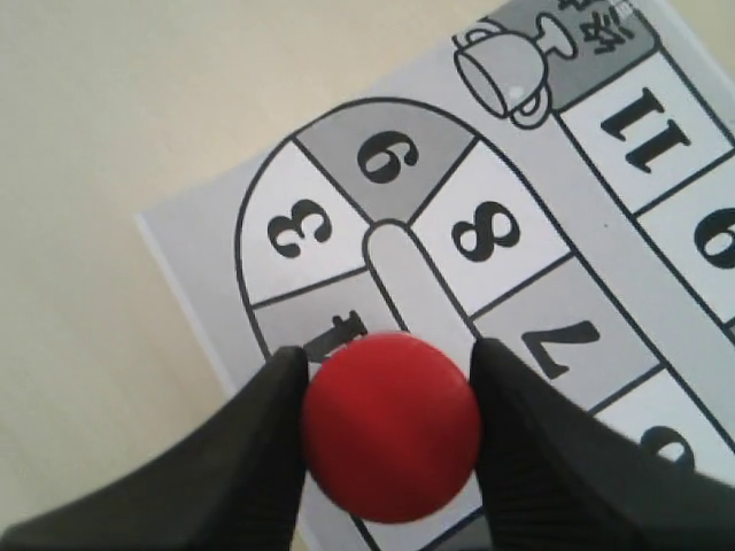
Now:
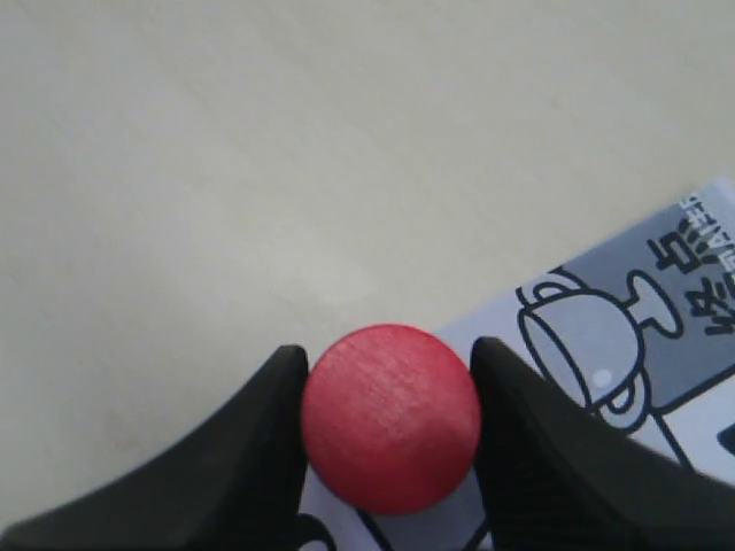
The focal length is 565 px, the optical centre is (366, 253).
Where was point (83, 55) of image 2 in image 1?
out of view
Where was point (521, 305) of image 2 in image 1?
[456, 48]
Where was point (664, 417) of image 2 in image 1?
[561, 115]
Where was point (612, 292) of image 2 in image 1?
[524, 31]
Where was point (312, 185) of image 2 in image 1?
out of view
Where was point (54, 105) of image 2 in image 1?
out of view
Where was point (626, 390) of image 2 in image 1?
[533, 99]
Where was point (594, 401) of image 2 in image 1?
[510, 109]
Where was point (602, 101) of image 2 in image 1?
out of view
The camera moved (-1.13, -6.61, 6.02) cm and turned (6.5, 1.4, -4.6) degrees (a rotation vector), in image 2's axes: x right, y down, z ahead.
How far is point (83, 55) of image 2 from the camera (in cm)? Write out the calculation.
Match in image 1: out of view, so can't triangulate
Depth by eye: about 19.7 cm
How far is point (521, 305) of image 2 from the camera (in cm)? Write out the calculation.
Match in image 1: (456, 48)
Lens distortion: small
Without the rotation = (456, 48) rotated by (-6.5, -1.4, 4.6) degrees = (452, 125)
Parallax in y = 125 - 305 = -180 px
Pixels from centre = 125 - 253 = -128 px
Depth = (focal length * move down - pixels from centre * move ahead) / parallax = (565 * (-6.61) - (-128) * 6.02) / (-180) = (-3734.65 - (-770.56)) / (-180) = -2964.09 / (-180) = 16.5 cm
